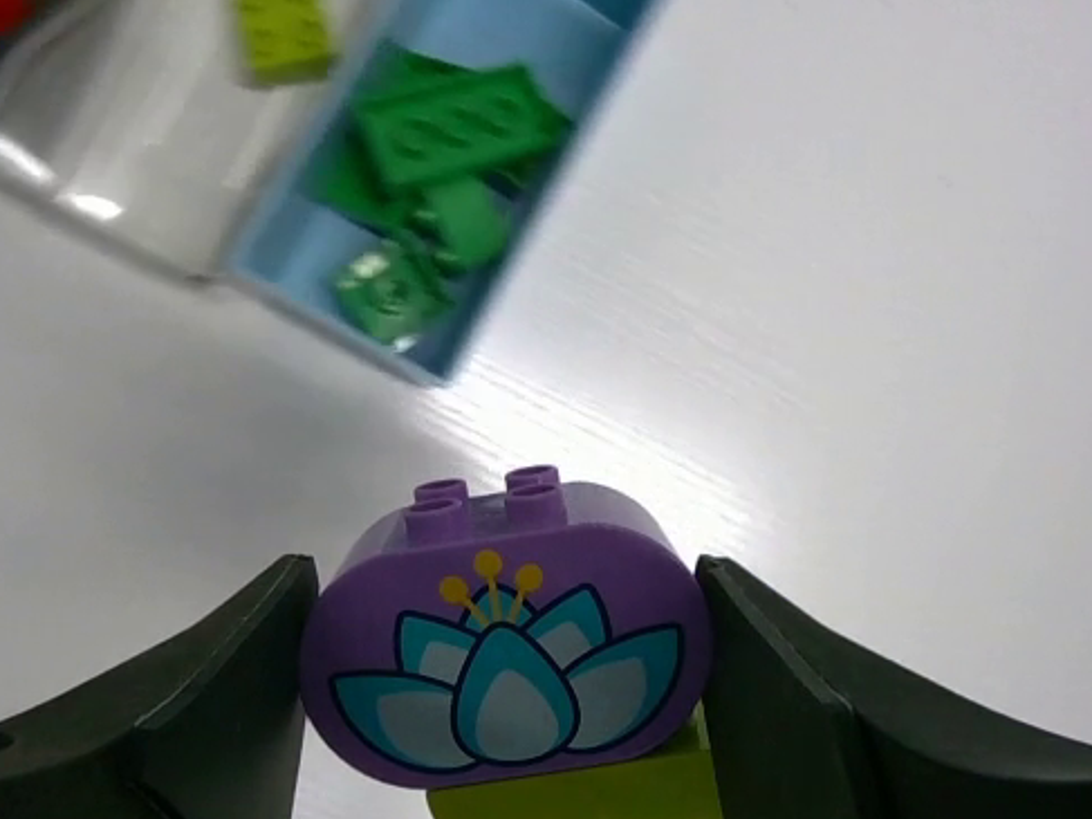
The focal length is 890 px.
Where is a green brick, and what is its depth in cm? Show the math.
Position in the image: (290, 45)
Edge pixels: (243, 36), (327, 18)
Apparent size = √((327 - 243)² + (36 - 18)²) = 86 px
True size ≈ 2.9 cm
Depth = focal length × true size / apparent size = 890 × 2.9 / 86 = 30.0 cm
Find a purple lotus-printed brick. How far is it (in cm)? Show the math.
Position in the image: (510, 633)
Edge pixels: (480, 498), (523, 772)
Apparent size = √((523 - 480)² + (772 - 498)²) = 277 px
True size ≈ 4.2 cm
Depth = focal length × true size / apparent size = 890 × 4.2 / 277 = 13.5 cm
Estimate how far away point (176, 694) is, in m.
0.084
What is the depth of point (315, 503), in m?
0.332
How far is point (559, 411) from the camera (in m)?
0.346
